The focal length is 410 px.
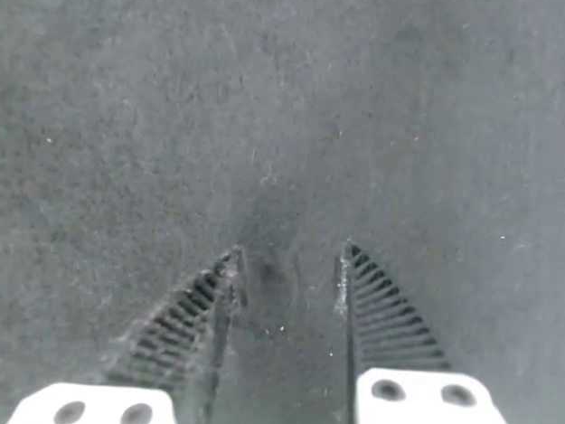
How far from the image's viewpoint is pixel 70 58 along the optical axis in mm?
118

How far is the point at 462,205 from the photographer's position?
167mm

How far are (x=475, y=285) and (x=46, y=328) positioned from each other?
0.535 ft

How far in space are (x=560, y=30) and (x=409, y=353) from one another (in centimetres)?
15.4

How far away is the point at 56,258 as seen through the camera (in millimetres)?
127

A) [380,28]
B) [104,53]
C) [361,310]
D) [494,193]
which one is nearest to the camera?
[361,310]

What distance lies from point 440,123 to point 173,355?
0.416 feet

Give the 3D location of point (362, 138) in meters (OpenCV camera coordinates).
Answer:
(0.029, -0.027, 0.150)

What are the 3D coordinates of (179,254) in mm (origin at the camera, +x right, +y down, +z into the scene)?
(-35, 14, 137)

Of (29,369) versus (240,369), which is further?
(240,369)

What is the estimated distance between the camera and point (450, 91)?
15.7cm

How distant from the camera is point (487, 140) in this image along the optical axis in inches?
6.51

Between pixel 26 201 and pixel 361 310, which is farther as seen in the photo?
pixel 26 201

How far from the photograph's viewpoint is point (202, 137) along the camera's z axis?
0.437 ft

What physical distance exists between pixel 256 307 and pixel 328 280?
0.095 ft

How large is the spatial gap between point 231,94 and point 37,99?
0.187ft

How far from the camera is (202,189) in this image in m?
0.136

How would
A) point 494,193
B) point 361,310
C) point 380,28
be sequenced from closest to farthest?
point 361,310, point 380,28, point 494,193

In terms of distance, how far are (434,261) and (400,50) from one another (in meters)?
0.083

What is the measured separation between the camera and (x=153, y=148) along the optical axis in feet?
0.424

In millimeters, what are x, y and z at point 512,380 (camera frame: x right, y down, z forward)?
(105, 77, 191)

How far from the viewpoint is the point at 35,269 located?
126 millimetres

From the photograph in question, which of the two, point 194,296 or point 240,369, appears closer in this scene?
point 194,296
